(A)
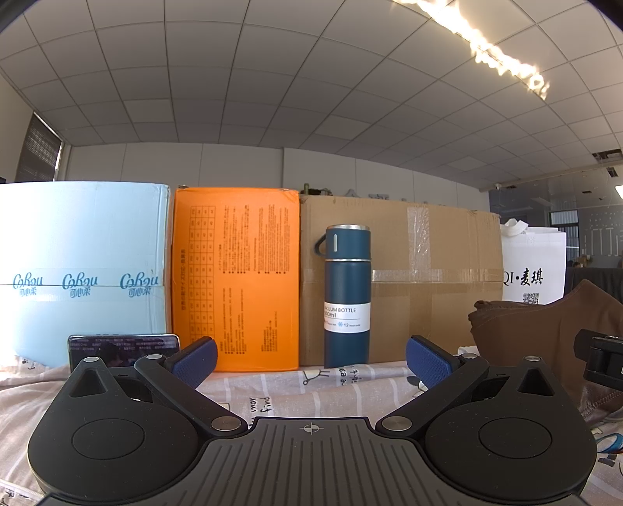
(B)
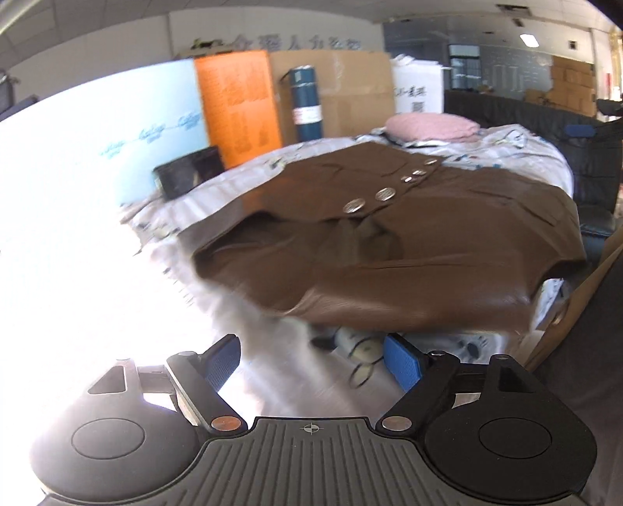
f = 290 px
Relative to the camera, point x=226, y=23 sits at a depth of 282.9 cm.
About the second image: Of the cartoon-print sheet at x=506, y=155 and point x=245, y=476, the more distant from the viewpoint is the cartoon-print sheet at x=506, y=155.
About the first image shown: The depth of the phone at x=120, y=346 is 30.4 cm.
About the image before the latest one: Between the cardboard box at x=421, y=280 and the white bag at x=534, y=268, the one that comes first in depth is the cardboard box.
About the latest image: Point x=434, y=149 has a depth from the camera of 54.2 cm.
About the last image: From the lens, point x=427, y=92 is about 82.5 cm away.
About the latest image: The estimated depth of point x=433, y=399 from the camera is 6.9 cm.
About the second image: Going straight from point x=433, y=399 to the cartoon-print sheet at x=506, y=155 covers 58.9 cm.
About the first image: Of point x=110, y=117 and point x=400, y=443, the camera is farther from point x=110, y=117.
